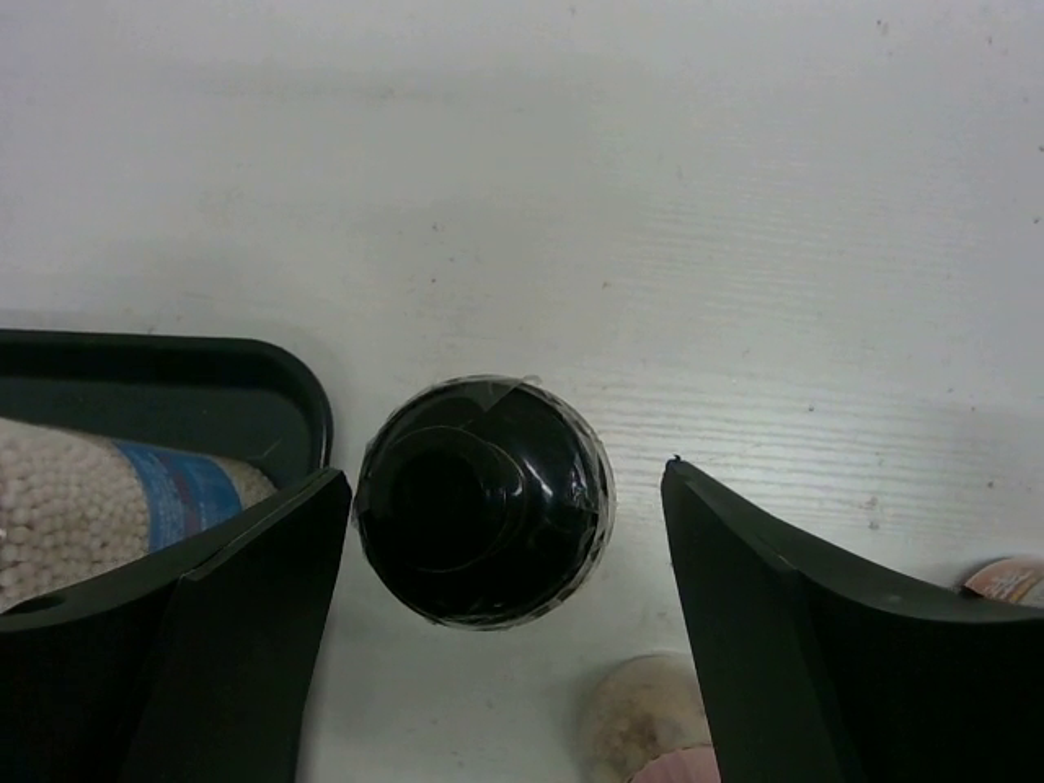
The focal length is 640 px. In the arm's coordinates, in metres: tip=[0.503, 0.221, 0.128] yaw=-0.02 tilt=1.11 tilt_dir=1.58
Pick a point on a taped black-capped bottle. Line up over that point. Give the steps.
Taped black-capped bottle: at (486, 501)
Where the gripper would land: (503, 480)
Gap right in the image: about 0.001 m
Gap up in the image: about -0.008 m
Image right, in the arm's axes = (cos(yaw), sin(yaw)) = (cos(-0.02), sin(-0.02)) = (1.000, -0.020)
Image up, in the arm's axes = (-sin(yaw), cos(yaw)) = (0.020, 1.000)
Move = gap right * image right + gap up * image up = 0.001 * (1.000, -0.020) + (-0.008) * (0.020, 1.000) = (0.001, -0.008) m
Goal = tip + move = (0.503, 0.221) + (0.001, -0.008) = (0.504, 0.213) m
Length of the move = sqrt(0.001^2 + (-0.008)^2) = 0.008 m
Lined up before the move (within 0.02 m)? 0.008 < 0.02, so yes
